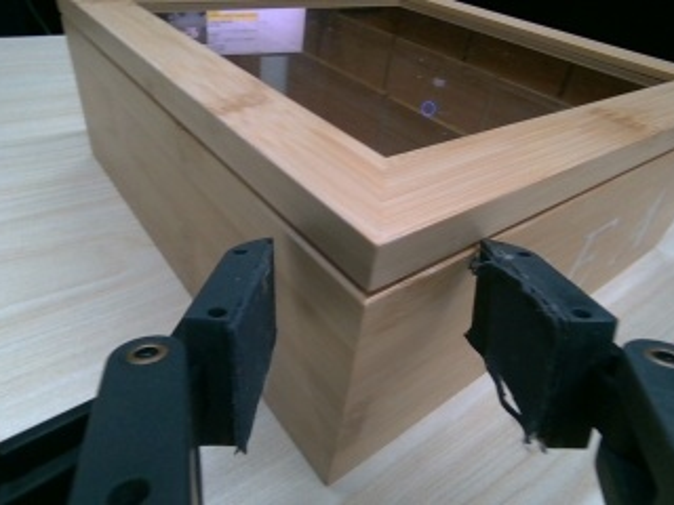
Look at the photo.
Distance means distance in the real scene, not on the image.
Kindly provide the distance between the spot at pixel (188,207) and the spot at pixel (382,276).
Best guess: 9.6 centimeters.

Which one is closer to the lens, the spot at pixel (43,169) or the spot at pixel (245,85), in this image?
The spot at pixel (245,85) is in front.

Depth comparison between the spot at pixel (188,207) and the spot at pixel (382,276): which is farther?
The spot at pixel (188,207) is the more distant one.

What's the range from the camera to the spot at pixel (156,203)?
About 18.4 centimeters.

Depth order question: does the spot at pixel (205,203) come after the spot at pixel (338,209) going away from the camera?
Yes.

Q: distance between the spot at pixel (205,203) and the spot at pixel (338,209)?
6.8 centimeters

